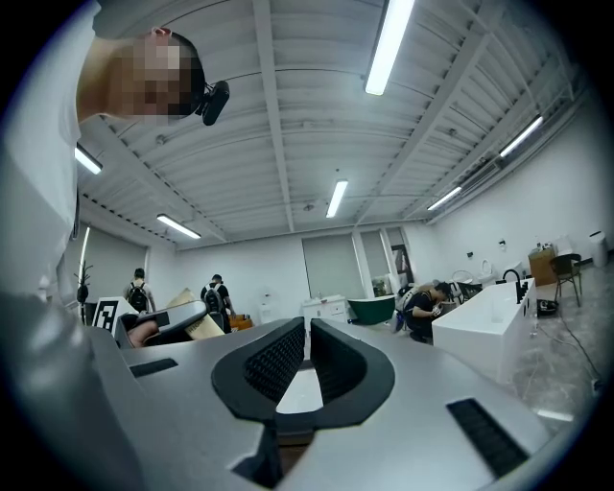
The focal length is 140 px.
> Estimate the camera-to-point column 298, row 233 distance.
4.05 meters
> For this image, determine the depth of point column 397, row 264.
4.09 meters
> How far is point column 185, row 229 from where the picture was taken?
2.35 meters
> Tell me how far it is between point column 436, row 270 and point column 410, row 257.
1.13 meters
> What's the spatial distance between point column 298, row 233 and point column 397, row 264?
3.18 meters
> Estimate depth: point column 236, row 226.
3.36 meters
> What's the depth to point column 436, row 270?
3.76 meters
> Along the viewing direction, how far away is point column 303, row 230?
3.82 meters
